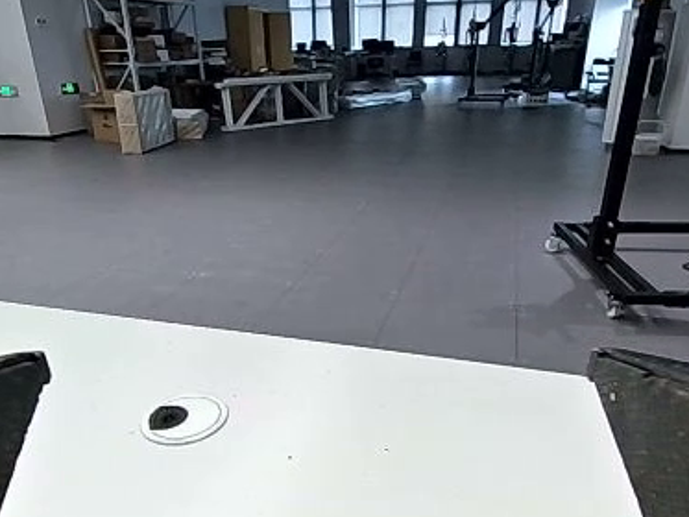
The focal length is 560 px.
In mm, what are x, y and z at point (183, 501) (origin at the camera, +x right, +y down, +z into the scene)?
(-93, 141, 305)

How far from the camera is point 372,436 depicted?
36.2 cm

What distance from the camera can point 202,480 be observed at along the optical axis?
12.61 inches

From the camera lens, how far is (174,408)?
0.39m

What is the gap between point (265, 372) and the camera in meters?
0.44

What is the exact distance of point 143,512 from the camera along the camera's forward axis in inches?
11.68

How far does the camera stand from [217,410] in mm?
389

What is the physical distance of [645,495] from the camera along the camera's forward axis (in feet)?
0.27

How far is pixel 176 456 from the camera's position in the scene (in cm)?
34.1

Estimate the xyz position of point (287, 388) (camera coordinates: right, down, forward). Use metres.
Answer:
(-0.043, 0.099, 0.415)

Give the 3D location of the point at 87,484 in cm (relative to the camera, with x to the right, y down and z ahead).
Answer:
(-15.6, 13.6, 31.6)

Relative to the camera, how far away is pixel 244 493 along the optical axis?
0.31 metres
